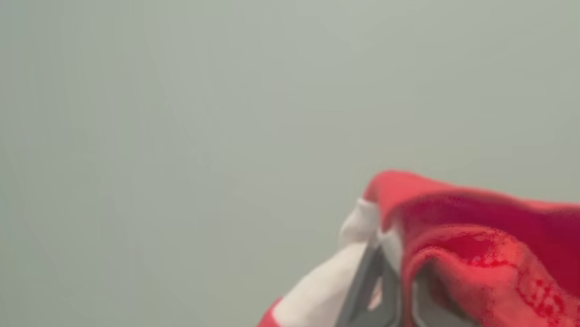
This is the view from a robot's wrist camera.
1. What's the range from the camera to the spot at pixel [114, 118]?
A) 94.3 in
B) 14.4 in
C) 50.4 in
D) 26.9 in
D) 26.9 in
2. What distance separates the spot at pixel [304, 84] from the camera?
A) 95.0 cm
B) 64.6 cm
B) 64.6 cm
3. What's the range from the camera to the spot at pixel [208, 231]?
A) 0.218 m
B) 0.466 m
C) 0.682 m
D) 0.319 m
C) 0.682 m
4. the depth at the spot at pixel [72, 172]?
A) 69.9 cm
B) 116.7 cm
A) 69.9 cm
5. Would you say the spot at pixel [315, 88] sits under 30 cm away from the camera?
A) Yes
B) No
B) No
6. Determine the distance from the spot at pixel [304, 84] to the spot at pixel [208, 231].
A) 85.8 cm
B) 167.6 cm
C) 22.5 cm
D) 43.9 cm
C) 22.5 cm
